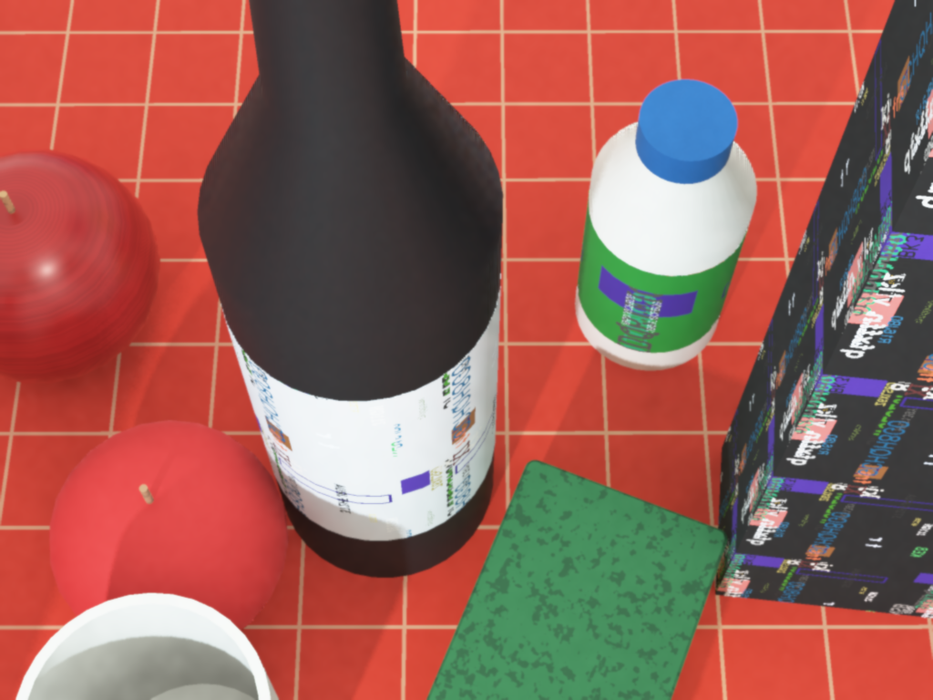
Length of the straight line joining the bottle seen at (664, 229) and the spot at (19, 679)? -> 26.2 cm
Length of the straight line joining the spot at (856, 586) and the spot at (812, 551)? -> 3.5 cm
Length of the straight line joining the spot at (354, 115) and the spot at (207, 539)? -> 19.0 cm
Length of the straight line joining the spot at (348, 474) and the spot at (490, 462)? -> 7.6 cm
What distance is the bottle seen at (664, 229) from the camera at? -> 48.4 cm
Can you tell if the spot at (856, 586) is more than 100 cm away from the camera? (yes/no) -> No
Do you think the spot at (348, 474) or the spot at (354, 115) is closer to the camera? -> The spot at (354, 115)
